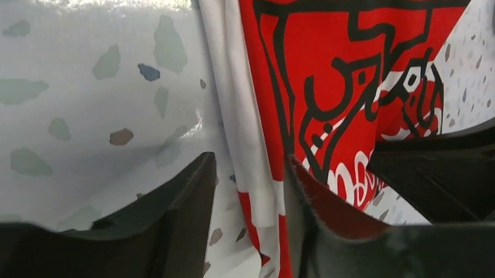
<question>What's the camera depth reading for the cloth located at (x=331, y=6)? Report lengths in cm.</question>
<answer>I'd estimate 17.5 cm.</answer>
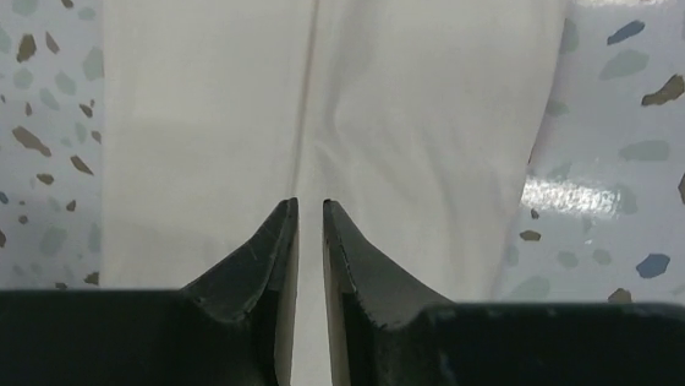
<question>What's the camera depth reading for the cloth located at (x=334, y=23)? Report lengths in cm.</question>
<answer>I'd estimate 24.9 cm.</answer>
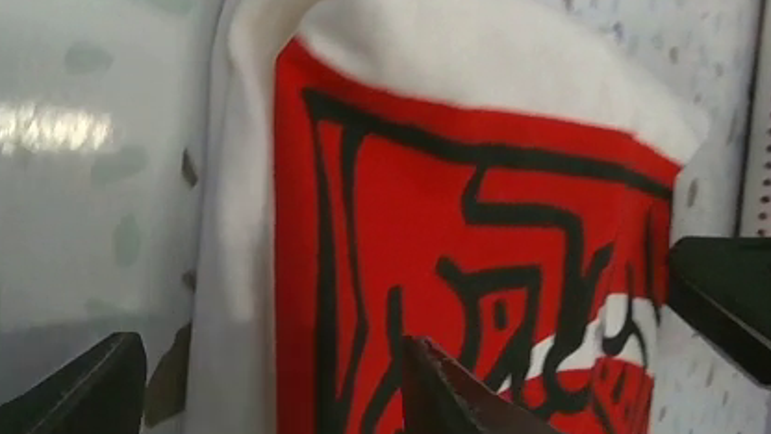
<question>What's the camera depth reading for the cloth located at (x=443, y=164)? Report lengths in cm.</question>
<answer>I'd estimate 19.4 cm.</answer>
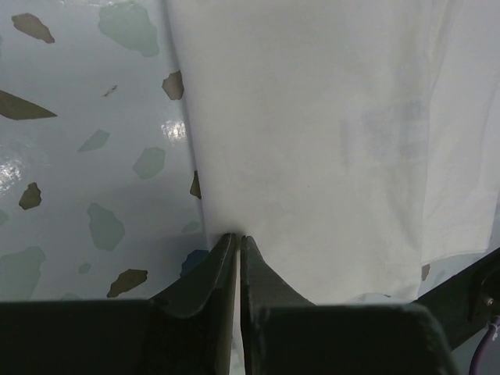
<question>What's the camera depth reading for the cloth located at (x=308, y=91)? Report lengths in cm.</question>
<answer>I'd estimate 14.0 cm.</answer>
